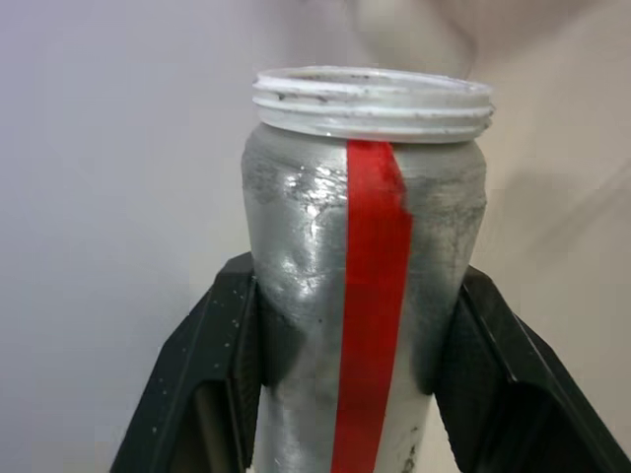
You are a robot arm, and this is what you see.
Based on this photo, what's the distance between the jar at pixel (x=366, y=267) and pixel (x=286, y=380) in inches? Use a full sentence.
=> From the jar at pixel (x=366, y=267) to pixel (x=286, y=380) it is 1.2 inches.
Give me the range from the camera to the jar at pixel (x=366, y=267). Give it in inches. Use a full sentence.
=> The camera's distance to the jar at pixel (x=366, y=267) comes out to 2.4 inches.
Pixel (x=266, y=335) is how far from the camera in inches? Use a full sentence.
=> Relative to the camera, pixel (x=266, y=335) sits at a depth of 3.0 inches.
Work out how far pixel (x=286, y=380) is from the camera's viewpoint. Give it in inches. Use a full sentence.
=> The estimated depth of pixel (x=286, y=380) from the camera is 3.0 inches.
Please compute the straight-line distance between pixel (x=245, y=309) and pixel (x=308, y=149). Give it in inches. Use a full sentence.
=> The 3D distance between pixel (x=245, y=309) and pixel (x=308, y=149) comes to 1.2 inches.
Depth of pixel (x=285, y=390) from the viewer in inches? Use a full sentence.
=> The distance from the camera to pixel (x=285, y=390) is 3.0 inches.
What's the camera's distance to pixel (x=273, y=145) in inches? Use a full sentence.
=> The camera is separated from pixel (x=273, y=145) by 2.6 inches.
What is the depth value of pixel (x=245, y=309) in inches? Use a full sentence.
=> The range from the camera to pixel (x=245, y=309) is 2.7 inches.
